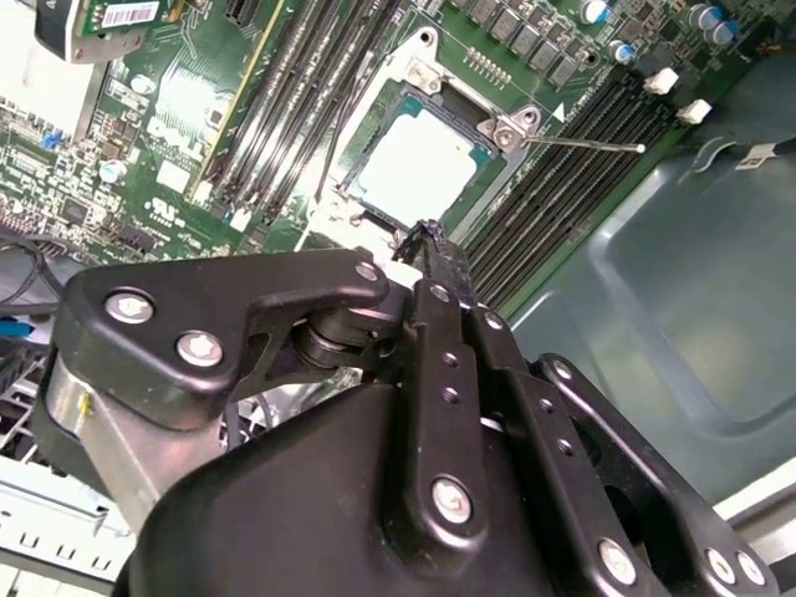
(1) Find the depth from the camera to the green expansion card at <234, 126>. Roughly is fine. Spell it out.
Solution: twenty-one centimetres
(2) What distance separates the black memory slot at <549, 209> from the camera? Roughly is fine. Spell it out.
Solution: twenty-four centimetres
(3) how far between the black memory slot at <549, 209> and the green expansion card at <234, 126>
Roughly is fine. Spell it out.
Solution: fifteen centimetres
